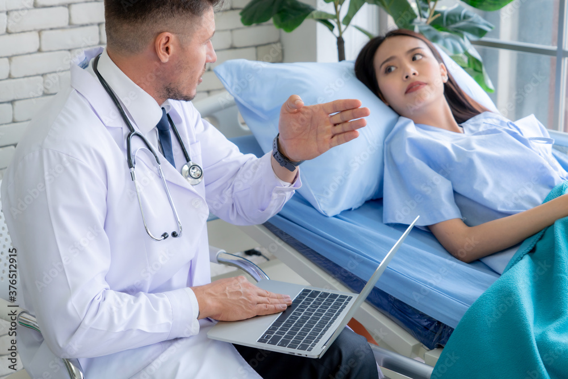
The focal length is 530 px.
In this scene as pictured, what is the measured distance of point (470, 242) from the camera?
4.55 feet

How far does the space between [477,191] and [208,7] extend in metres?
0.90

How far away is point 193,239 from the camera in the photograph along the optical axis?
1146mm

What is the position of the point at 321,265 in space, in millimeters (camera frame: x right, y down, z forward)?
(108, 216, 1506)

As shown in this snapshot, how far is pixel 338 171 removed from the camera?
5.38ft

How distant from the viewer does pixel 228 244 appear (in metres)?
2.05

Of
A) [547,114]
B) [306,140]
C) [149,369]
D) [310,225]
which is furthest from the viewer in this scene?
[547,114]

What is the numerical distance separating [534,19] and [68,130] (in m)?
2.40

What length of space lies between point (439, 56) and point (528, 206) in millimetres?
696

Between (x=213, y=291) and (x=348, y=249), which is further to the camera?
(x=348, y=249)

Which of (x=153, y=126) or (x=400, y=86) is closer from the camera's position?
(x=153, y=126)

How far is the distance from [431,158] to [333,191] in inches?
12.6

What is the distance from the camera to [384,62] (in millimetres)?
1828

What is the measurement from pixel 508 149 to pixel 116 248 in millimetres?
1198

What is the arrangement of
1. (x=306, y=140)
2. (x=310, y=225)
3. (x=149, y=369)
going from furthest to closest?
(x=310, y=225) → (x=306, y=140) → (x=149, y=369)

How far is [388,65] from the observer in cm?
182

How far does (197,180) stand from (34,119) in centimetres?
36

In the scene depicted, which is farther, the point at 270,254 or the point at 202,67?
the point at 270,254

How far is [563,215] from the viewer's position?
1.33 metres

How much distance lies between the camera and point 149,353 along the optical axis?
3.42ft

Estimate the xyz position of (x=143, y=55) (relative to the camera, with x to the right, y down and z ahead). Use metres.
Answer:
(-0.29, -0.28, 1.10)

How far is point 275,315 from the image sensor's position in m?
1.14

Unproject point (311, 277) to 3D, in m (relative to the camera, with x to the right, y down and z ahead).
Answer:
(0.08, 0.25, 1.51)
